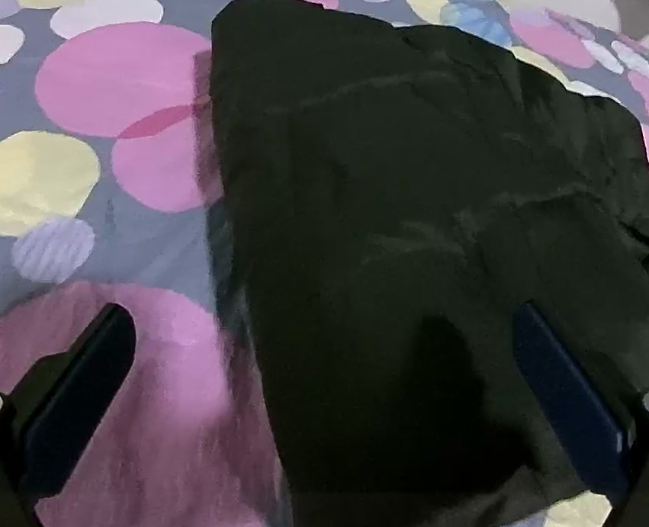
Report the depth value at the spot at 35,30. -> About 13.5 inches from the camera.
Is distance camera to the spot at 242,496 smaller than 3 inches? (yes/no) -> no
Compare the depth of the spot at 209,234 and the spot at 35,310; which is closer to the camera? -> Pretty sure it's the spot at 35,310.
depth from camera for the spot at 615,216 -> Maybe 8.3 inches.
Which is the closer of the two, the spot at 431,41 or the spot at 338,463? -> That's the spot at 338,463.
